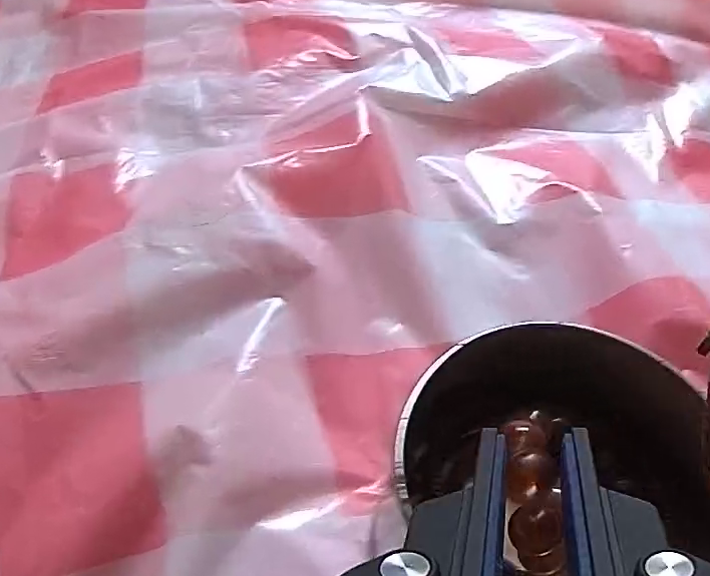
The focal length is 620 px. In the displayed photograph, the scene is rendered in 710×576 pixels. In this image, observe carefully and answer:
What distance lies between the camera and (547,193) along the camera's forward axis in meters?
0.265

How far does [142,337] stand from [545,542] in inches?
5.27

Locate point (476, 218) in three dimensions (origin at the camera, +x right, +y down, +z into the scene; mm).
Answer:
(50, -29, 254)

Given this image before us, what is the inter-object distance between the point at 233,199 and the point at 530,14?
27.1 centimetres

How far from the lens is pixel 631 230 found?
0.253 metres

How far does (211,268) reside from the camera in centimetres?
20.6

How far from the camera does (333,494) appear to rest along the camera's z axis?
0.578 ft

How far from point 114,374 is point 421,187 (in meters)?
0.143

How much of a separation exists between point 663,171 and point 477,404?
0.207 metres

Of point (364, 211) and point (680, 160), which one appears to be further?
point (680, 160)

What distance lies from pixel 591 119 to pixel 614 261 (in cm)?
12.2

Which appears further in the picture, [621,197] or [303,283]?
[621,197]

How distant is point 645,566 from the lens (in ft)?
0.236

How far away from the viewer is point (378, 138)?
25.9 centimetres

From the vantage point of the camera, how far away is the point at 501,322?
0.743 feet

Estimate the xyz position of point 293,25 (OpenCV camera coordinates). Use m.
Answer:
(-0.041, -0.144, 0.323)

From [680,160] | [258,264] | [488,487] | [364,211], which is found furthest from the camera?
[680,160]

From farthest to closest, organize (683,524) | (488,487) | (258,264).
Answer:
(258,264)
(683,524)
(488,487)

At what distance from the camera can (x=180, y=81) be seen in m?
0.288

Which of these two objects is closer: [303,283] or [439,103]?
[303,283]

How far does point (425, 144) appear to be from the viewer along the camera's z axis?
27.2cm

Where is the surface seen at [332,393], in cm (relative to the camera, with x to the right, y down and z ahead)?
(-0.8, 3.3, 19.8)

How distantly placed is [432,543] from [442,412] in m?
0.076
